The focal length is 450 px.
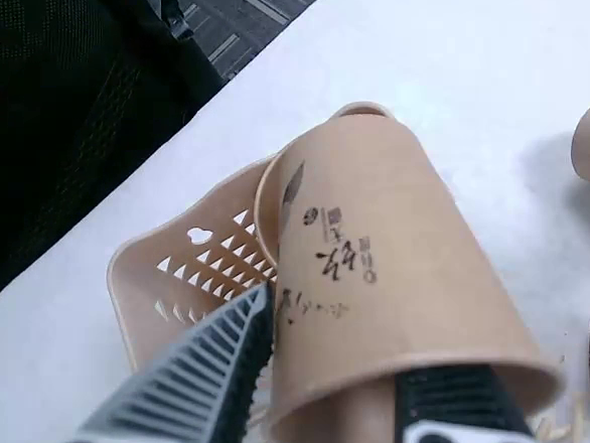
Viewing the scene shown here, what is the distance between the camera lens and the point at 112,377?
0.370 m

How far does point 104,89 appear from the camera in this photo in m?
0.612

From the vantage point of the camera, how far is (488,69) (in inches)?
14.08

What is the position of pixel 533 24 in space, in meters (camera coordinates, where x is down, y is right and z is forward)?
(-0.157, 0.190, 0.360)

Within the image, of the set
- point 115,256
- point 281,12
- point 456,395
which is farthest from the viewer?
point 281,12

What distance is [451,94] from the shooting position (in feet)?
1.181

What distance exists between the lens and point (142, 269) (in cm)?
22.5

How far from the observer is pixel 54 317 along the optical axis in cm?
40.6

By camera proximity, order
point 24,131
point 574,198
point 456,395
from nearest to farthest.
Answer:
point 456,395, point 574,198, point 24,131

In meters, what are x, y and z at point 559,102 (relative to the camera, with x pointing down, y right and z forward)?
(-0.088, 0.194, 0.333)

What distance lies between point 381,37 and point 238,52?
109.6 cm

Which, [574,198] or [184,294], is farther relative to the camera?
[574,198]

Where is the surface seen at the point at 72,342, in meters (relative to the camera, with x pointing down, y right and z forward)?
(0.103, -0.189, 0.392)

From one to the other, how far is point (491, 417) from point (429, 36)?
36.6cm

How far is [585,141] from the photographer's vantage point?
28.0 centimetres

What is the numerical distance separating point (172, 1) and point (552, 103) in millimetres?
562

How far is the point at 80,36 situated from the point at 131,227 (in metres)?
0.268

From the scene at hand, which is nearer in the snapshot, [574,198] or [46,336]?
[574,198]

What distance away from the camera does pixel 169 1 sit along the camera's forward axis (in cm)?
67.4

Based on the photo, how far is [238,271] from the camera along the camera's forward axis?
283 millimetres

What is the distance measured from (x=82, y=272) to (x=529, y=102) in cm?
39.9

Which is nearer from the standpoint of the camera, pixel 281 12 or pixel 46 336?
pixel 46 336

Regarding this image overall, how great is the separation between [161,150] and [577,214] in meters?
0.348
